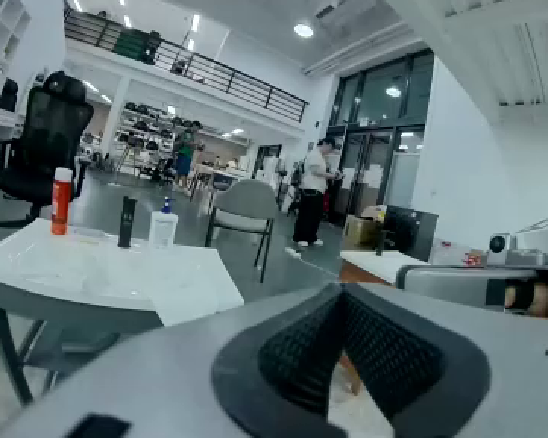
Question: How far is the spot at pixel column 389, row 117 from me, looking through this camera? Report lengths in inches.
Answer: 171.6

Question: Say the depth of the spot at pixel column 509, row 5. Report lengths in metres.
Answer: 0.618

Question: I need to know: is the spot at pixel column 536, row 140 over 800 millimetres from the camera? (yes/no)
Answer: Yes

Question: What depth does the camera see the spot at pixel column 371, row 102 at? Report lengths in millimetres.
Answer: 4884

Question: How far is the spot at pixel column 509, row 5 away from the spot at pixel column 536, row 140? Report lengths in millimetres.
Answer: 2132

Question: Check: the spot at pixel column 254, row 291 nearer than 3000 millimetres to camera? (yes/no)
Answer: Yes

